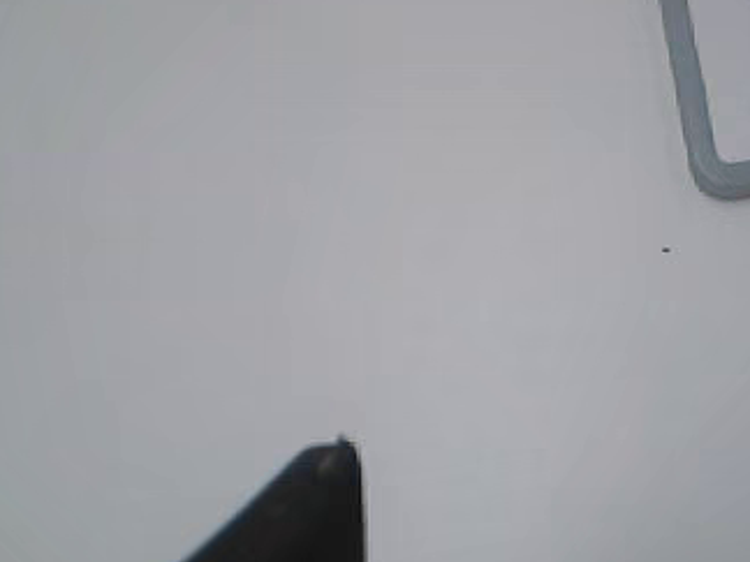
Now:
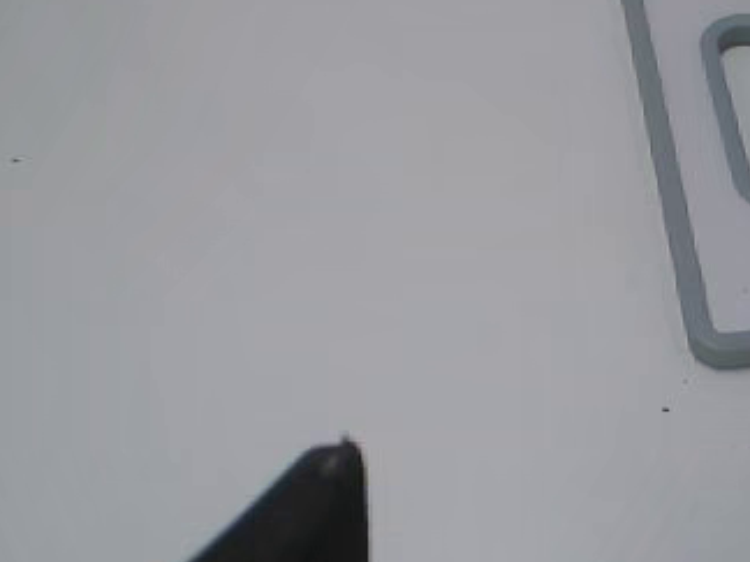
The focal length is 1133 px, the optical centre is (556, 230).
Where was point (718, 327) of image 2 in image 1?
[724, 157]
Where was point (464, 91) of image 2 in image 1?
out of view
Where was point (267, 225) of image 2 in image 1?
[204, 39]
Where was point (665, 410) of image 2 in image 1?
[666, 251]
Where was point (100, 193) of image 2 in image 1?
[6, 2]
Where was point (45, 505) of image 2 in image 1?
[2, 384]
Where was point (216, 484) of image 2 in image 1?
[182, 354]
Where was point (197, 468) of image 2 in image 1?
[160, 337]
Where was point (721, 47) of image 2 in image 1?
out of view
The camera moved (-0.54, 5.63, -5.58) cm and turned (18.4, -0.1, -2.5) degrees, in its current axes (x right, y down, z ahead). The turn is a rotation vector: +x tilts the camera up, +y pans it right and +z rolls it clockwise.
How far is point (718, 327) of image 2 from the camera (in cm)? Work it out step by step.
Match in image 1: (724, 157)
Lens distortion: small
Corrected for the turn = (724, 157) rotated by (-18.4, 0.1, 2.5) degrees = (727, 535)
Shift in y = 535 − 327 = 208 px
Pixels from centre = 535 − 230 = 305 px
Depth = (focal length × move down − pixels from centre × move ahead) / shift = (1133 × 5.63 − 305 × (-5.58)) / 208 = (6378.79 − (-1701.9)) / 208 = 8080.69 / 208 = 38.8 cm
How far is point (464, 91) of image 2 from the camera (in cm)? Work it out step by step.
Match in image 1: out of view, so can't triangulate
Depth by eye ≈ 47.9 cm
